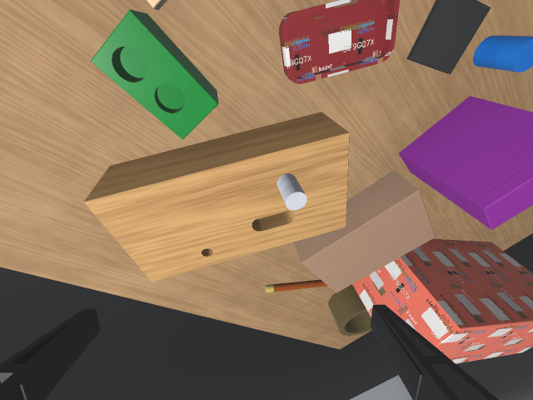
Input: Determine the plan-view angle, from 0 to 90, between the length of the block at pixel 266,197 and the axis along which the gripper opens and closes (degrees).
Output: approx. 11 degrees
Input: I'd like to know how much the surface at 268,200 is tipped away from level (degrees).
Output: approx. 0 degrees
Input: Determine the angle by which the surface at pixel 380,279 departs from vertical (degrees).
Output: approx. 0 degrees
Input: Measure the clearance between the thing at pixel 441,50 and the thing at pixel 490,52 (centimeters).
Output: approx. 1.6 cm
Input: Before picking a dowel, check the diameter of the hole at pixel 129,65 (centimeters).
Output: approx. 1.9 cm
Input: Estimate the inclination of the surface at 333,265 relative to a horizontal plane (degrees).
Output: approx. 0 degrees
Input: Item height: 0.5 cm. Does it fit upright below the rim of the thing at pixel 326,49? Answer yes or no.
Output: yes
